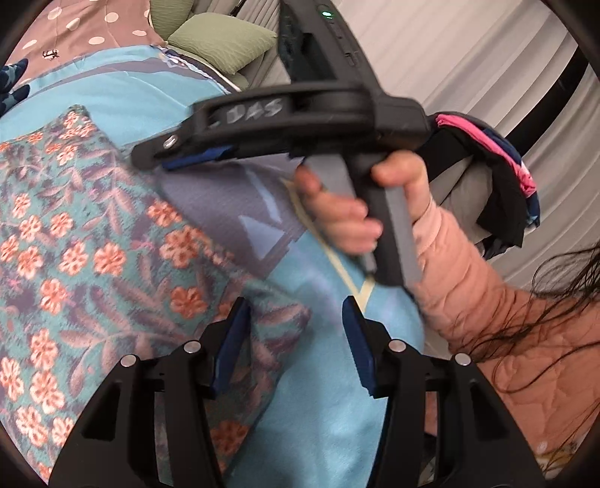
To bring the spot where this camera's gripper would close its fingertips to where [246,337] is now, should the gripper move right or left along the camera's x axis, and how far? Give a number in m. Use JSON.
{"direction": "left", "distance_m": 0.024}

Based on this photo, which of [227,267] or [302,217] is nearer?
[227,267]

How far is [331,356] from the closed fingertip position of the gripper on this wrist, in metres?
0.043

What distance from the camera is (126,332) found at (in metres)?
0.077

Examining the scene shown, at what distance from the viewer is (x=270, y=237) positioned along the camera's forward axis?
167mm

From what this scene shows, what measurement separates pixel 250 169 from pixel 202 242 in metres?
0.107

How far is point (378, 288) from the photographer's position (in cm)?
19.6

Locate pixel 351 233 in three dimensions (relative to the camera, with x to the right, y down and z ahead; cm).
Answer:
(3.5, -0.7, 14.7)

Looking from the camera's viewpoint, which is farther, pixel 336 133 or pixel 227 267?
pixel 227 267

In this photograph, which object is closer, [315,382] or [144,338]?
[144,338]

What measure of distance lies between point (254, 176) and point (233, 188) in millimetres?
29

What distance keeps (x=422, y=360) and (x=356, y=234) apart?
0.094 meters

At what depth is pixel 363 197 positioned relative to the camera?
0.141 metres

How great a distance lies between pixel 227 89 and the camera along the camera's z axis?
500 millimetres

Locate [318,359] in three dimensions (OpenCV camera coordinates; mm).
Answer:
(14, 70, 129)

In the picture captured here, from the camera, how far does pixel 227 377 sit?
7.3 cm

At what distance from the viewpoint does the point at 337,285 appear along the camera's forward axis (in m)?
0.172

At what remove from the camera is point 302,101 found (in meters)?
0.088

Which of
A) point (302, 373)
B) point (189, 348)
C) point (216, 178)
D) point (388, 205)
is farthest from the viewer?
point (216, 178)

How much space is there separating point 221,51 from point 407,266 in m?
1.004

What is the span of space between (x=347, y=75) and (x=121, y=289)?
6.00 inches

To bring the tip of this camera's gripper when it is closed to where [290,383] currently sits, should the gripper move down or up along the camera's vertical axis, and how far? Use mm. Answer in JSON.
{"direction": "down", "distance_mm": 41}

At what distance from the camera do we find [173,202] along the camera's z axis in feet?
0.458

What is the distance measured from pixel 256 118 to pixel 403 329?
0.200 m

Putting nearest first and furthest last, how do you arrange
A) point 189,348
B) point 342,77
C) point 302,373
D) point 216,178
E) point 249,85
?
point 189,348
point 342,77
point 302,373
point 216,178
point 249,85

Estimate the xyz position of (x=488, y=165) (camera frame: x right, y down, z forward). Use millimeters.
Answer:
(401, -163, 338)

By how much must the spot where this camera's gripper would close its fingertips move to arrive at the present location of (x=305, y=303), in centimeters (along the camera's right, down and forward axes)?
(0.6, 0.4, 1.9)
